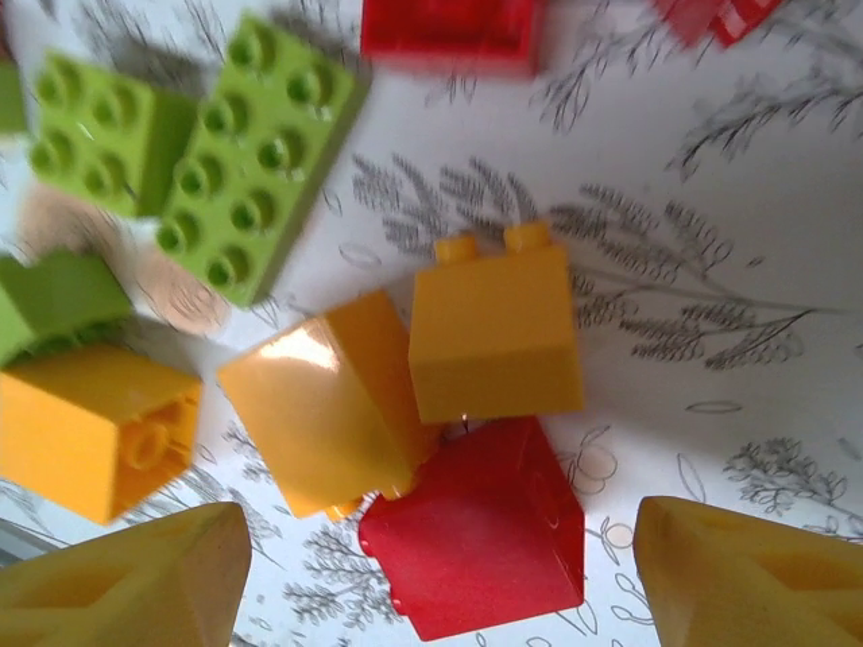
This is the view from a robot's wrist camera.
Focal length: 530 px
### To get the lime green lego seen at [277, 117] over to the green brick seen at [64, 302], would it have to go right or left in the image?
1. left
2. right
1

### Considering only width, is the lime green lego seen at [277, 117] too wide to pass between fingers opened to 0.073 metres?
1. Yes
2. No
2

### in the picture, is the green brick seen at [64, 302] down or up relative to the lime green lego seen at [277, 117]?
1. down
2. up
1

